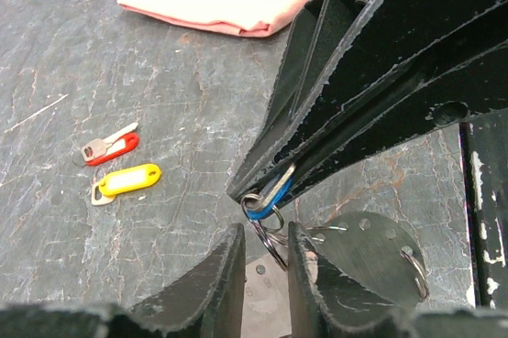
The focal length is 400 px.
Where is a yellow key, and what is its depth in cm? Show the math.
Pixel: (131, 179)
Opposite edges: (98, 188), (160, 171)
Size in the image = sqrt((160 - 98)**2 + (188 - 171)**2) = 64 px
True size ~ 4.9 cm
Depth = focal length * true size / size in the image = 400 * 4.9 / 64 = 30.6 cm
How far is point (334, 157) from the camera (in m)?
0.125
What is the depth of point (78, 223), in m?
0.295
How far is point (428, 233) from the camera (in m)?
0.235
